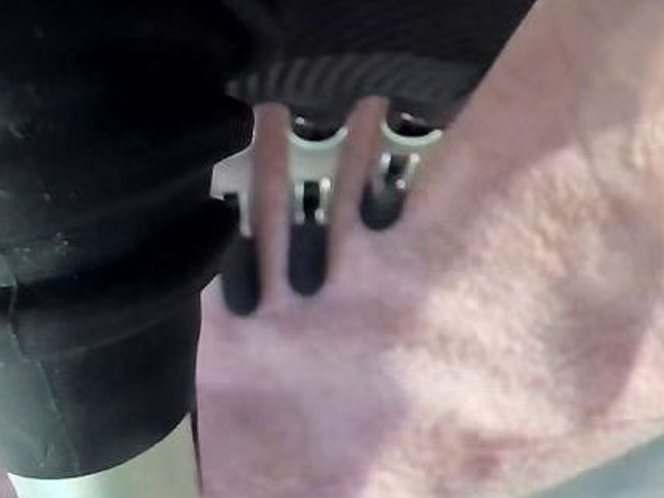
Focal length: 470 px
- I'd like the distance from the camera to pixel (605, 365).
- 17.4 cm.
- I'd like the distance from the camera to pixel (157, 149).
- 5.2 cm.
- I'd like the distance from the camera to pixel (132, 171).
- 5.1 cm.
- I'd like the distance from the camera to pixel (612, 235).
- 16.6 cm.
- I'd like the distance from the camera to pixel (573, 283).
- 16.4 cm.
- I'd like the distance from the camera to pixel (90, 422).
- 6.3 cm.
